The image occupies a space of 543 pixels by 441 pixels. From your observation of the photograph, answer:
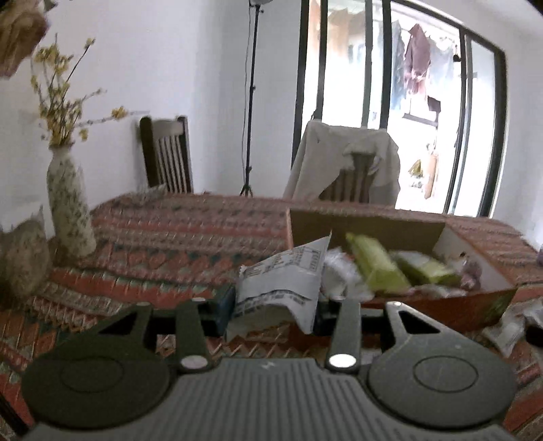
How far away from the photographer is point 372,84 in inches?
70.44

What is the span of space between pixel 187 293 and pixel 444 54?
3.647 meters

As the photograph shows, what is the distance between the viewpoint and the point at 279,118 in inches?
71.68

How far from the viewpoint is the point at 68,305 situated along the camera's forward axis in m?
0.246

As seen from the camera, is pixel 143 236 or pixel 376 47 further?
pixel 376 47

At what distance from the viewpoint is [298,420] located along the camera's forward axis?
39 millimetres

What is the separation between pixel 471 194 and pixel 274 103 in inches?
90.91

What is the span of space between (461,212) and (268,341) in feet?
9.580

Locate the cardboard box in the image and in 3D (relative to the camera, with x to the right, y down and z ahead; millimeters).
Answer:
(366,224), at (170, -4, 425)

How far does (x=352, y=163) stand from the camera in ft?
3.863

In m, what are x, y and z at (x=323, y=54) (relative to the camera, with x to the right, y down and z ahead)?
(0.430, -1.374, 1.661)

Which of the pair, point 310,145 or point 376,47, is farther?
point 376,47

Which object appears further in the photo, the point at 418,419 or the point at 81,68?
the point at 81,68

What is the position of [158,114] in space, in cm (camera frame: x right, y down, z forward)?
(-42.9, -43.0, 85.0)

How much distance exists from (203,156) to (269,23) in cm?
120.1

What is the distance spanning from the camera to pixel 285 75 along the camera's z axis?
1703 mm

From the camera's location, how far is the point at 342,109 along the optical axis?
1.919 meters

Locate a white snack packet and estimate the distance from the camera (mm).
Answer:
(281, 281), 123 mm

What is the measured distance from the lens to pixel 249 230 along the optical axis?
1.630 feet
